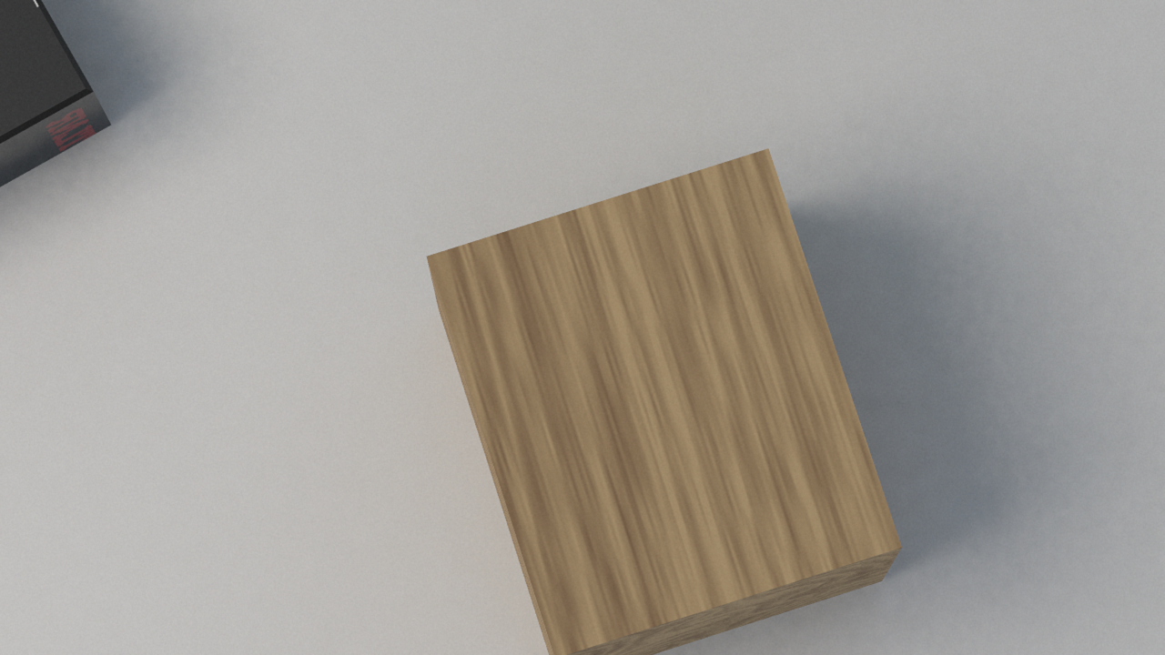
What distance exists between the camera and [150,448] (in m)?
0.662

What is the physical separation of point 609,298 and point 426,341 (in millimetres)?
53

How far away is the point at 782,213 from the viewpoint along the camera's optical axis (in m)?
0.621

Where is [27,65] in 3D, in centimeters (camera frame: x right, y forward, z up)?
(-8.2, 64.6, 3.9)

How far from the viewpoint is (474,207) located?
2.190 ft

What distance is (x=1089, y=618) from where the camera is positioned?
0.657 meters

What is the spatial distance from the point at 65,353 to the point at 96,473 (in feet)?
0.062

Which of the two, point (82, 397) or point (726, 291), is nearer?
point (726, 291)

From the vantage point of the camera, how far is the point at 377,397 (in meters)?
0.663

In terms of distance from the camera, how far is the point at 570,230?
62.1 cm

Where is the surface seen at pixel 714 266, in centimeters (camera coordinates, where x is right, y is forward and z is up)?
(1.9, 62.0, 0.9)

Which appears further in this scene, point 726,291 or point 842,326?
point 842,326

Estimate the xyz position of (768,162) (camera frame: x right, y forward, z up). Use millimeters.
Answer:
(26, 623, 23)

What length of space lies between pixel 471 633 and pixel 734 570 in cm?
5.9

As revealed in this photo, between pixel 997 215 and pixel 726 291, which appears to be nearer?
pixel 726 291

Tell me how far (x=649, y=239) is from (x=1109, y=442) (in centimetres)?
8.6

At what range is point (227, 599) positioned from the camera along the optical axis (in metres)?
0.658

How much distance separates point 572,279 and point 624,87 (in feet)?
0.194

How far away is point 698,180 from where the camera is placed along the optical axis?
62.2 centimetres

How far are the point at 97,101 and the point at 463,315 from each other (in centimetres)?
7.2

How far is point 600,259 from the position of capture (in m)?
0.621
